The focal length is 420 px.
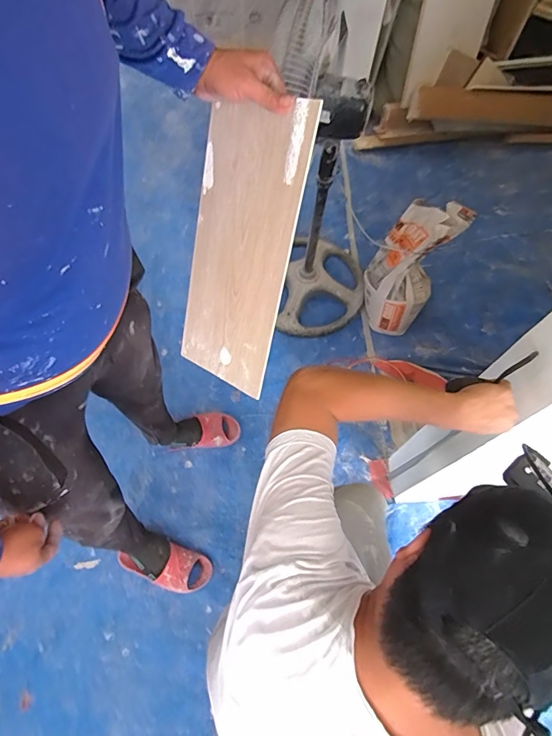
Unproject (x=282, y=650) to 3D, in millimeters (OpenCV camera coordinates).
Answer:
(7, 317, 471)

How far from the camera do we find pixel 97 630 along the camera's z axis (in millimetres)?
1143

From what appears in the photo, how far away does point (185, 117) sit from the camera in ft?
6.937

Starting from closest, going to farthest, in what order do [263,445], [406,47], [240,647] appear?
[240,647] < [263,445] < [406,47]

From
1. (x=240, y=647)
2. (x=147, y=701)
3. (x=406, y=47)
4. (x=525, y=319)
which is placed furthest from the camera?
(x=406, y=47)

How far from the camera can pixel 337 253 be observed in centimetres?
177.5

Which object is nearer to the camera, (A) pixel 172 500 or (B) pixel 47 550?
(B) pixel 47 550

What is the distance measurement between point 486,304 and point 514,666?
1.622m

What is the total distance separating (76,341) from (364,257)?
156.1 cm

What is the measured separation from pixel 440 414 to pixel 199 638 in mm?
959

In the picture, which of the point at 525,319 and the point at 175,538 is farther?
the point at 525,319

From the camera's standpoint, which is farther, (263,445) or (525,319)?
(525,319)

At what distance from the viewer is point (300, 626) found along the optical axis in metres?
0.469

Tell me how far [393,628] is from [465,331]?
1.448 m

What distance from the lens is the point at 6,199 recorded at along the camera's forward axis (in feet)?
0.768

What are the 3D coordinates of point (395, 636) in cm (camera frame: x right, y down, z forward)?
(11.7, 26.3, 41.1)

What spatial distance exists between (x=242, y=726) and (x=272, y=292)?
58.0 cm

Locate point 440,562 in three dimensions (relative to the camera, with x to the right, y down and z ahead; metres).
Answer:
(0.159, 0.188, 0.405)

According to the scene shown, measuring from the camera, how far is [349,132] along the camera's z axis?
1068 mm

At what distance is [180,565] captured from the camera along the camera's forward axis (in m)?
1.186

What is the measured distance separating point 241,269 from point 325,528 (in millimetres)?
373

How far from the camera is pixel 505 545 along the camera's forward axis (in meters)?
0.362

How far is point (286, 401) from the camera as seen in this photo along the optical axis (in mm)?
638
